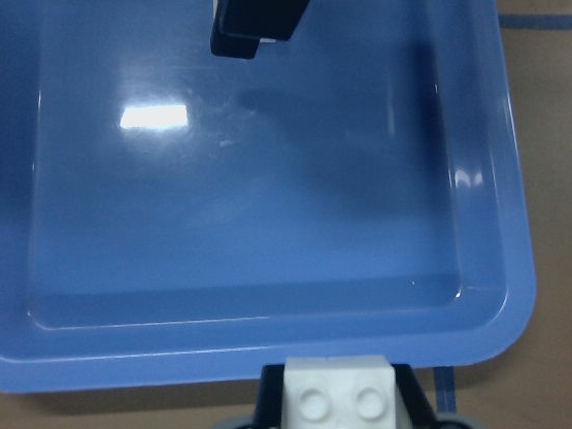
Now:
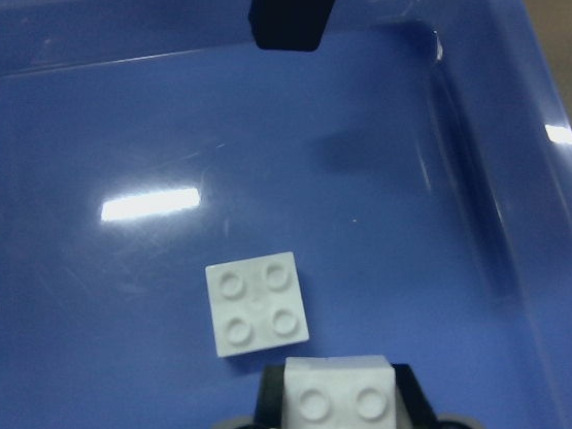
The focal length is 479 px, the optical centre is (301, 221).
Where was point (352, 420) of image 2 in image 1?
moved
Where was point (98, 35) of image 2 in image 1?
out of view
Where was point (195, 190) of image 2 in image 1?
out of view
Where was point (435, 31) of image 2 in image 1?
out of view
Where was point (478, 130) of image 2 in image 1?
out of view
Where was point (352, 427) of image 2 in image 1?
moved
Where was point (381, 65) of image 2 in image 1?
out of view
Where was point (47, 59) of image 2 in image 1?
out of view
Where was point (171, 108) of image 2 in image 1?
out of view
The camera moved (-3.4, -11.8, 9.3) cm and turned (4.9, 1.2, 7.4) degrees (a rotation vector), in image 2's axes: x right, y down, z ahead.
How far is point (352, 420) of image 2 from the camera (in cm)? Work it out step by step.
In image 1: it moved, so can't triangulate
Depth by eye: about 12.8 cm
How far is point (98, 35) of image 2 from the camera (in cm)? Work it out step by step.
In image 1: out of view, so can't triangulate
Depth by eye: about 20.5 cm
